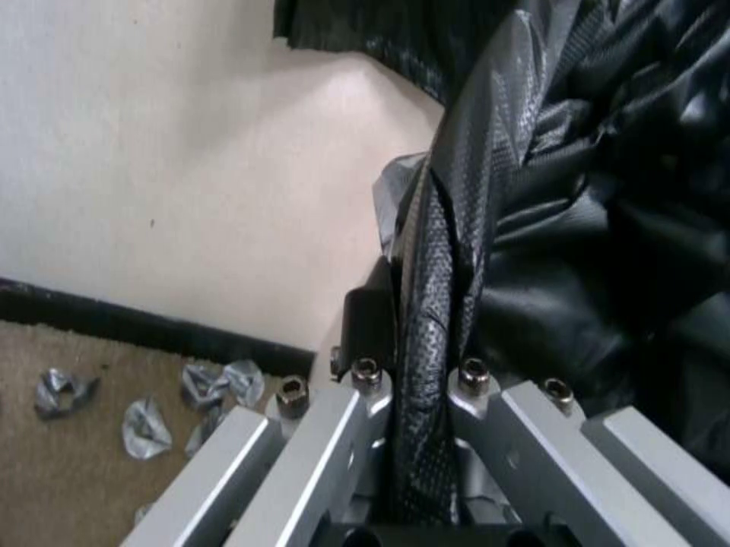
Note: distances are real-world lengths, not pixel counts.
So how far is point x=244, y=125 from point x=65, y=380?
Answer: 0.311 meters.
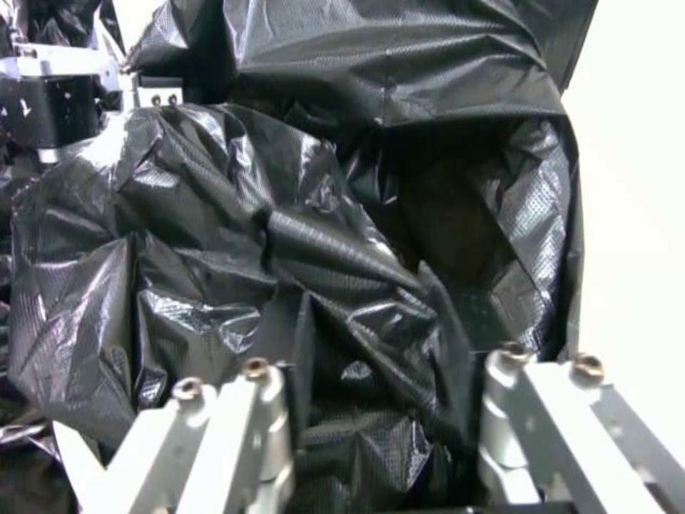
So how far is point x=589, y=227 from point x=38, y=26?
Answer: 0.854 meters.
